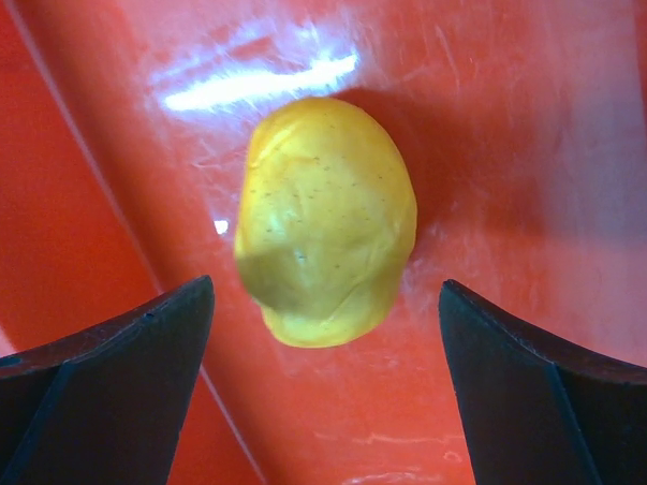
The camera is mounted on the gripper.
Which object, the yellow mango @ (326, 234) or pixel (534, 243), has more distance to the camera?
pixel (534, 243)
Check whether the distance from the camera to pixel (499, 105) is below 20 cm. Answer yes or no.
yes
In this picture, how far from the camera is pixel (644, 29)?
13.0 cm
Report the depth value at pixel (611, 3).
12.9 cm
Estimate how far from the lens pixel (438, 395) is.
21.2 cm
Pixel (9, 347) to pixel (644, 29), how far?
25.5 cm
